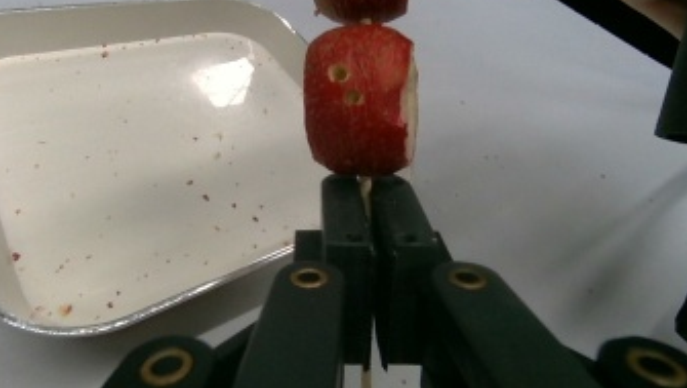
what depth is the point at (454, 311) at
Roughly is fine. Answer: Looks like 6 centimetres.
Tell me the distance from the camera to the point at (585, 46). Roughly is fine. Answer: About 37 centimetres from the camera.
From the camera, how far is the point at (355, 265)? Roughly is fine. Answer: Roughly 8 centimetres.
